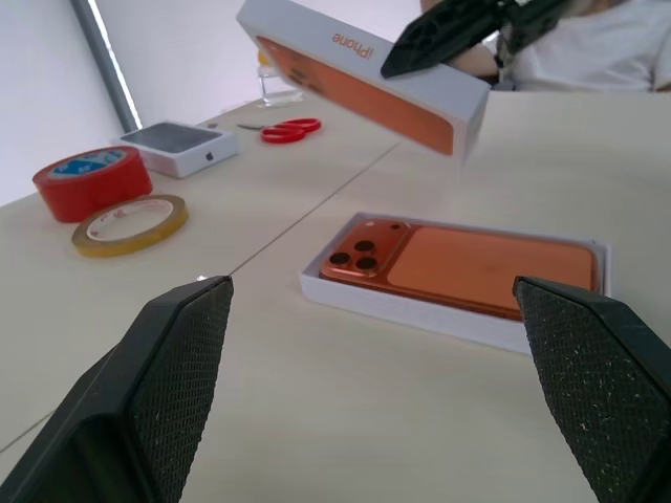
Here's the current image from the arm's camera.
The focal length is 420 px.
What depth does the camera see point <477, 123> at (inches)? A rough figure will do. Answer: 11
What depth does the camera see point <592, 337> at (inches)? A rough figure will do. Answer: 3
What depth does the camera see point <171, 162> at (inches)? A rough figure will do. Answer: 20
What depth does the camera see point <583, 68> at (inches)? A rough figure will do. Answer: 39
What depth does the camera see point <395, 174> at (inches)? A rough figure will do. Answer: 17
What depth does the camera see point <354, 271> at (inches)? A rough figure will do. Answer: 10
